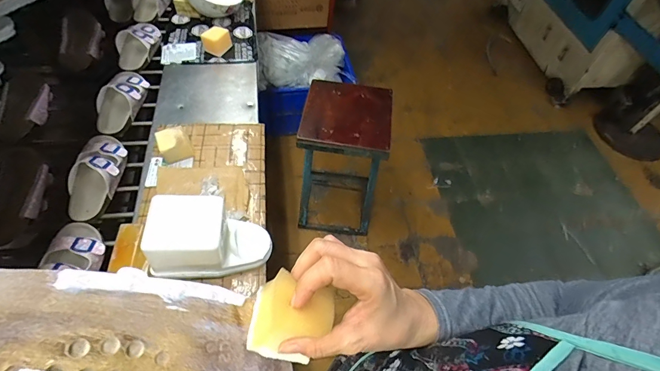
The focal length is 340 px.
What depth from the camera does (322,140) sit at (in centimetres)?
110.8

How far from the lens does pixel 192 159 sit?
726 millimetres

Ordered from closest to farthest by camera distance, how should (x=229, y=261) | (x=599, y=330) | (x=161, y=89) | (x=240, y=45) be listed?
(x=599, y=330)
(x=229, y=261)
(x=161, y=89)
(x=240, y=45)

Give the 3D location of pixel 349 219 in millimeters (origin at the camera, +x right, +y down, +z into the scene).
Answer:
(94, 165, 1677)

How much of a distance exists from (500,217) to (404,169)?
1.747ft

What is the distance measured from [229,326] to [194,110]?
2.297 ft

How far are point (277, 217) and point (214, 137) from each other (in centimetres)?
82.6

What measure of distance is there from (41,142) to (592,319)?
140.1cm

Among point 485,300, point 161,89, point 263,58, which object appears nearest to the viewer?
point 485,300

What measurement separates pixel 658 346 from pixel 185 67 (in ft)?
3.30

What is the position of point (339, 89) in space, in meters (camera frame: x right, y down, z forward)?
(0.036, -0.352, 1.261)

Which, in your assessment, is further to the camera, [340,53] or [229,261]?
[340,53]

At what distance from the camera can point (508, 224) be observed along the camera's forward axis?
1.71 m

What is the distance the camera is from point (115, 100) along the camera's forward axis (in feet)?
2.89

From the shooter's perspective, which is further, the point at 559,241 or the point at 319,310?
the point at 559,241

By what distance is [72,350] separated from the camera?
19.1cm

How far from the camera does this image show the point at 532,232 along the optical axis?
1.68 meters

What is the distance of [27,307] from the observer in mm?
188

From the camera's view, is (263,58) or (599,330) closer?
(599,330)

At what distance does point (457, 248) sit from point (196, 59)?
129.4 centimetres

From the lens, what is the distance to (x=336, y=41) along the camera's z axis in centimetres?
186.4

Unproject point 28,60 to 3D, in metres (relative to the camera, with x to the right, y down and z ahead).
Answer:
(-0.994, -0.413, 1.138)

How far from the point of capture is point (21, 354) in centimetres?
17.7
